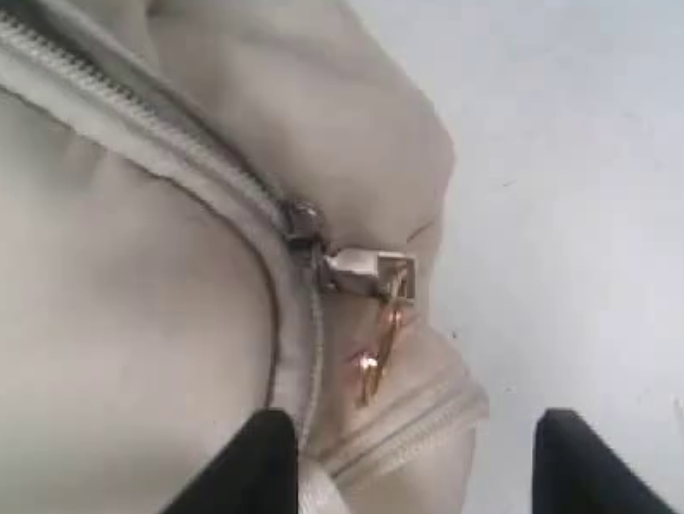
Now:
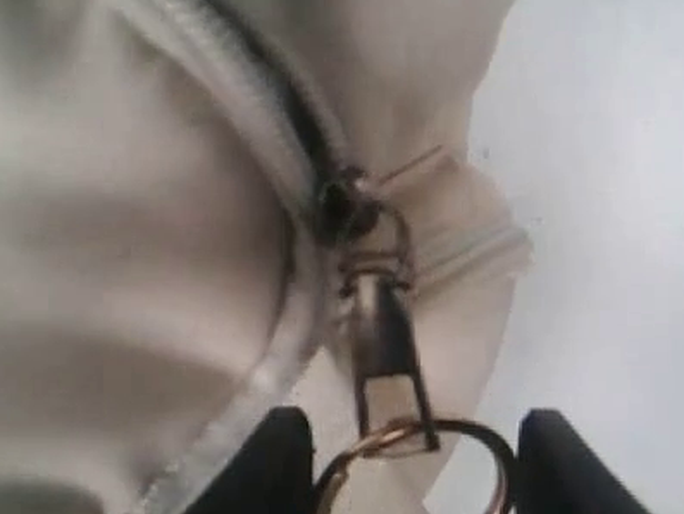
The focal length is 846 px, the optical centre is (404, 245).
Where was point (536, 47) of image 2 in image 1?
[491, 242]
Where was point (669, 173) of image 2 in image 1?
[624, 342]
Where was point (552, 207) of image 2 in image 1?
[518, 379]
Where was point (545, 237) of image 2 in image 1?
[514, 406]
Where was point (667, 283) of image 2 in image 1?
[635, 443]
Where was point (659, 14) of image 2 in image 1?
[597, 208]
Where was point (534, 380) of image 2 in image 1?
out of view
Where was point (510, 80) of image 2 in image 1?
[470, 270]
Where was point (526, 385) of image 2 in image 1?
out of view
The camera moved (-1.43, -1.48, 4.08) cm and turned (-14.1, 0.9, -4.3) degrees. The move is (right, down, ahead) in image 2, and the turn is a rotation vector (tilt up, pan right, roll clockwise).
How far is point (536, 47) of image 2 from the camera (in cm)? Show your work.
Match in image 1: (491, 242)
Lens distortion: small
Corrected for the turn = (491, 242) rotated by (14.1, -0.9, 4.3) degrees = (488, 36)
Shift in x = 488 - 536 = -48 px
Pixels from centre = 488 - 404 = 84 px
Depth = (focal length * move right - pixels from centre * move ahead) / shift = (846 * (-1.43) - 84 * 4.08) / (-48) = (-1209.78 - 342.72) / (-48) = -1552.5 / (-48) = 32.3 cm
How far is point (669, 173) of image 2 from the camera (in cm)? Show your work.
Match in image 1: (624, 342)
Lens distortion: small
Corrected for the turn = (624, 342) rotated by (14.1, -0.9, 4.3) degrees = (610, 149)
Shift in x = 610 - 669 = -59 px
Pixels from centre = 610 - 404 = 206 px
Depth = (focal length * move right - pixels from centre * move ahead) / shift = (846 * (-1.43) - 206 * 4.08) / (-59) = (-1209.78 - 840.48) / (-59) = -2050.26 / (-59) = 34.8 cm
